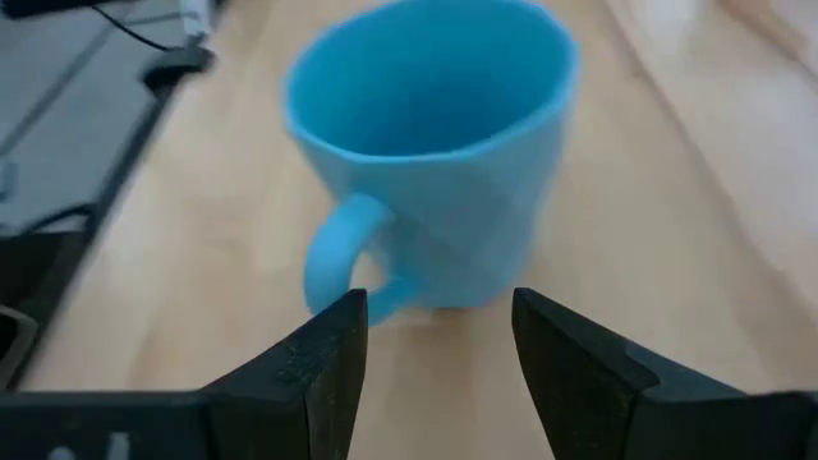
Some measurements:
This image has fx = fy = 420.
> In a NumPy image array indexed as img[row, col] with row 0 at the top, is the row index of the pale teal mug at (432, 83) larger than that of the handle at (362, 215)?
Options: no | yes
no
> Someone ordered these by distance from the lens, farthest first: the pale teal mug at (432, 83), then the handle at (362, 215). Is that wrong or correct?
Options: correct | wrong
correct
